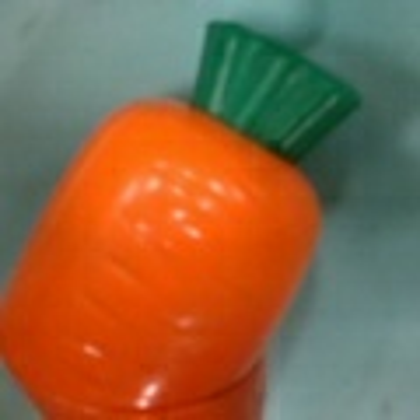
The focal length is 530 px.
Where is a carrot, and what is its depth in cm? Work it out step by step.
Pixel: (155, 281)
Edges: (57, 195), (301, 273)
Apparent size = √((301 - 57)² + (273 - 195)²) = 256 px
Actual size ≈ 3.2 cm
Distance = focal length × actual size / apparent size = 530 × 3.2 / 256 = 6.6 cm
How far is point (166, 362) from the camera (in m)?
0.064
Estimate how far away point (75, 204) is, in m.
0.063
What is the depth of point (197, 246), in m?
0.061
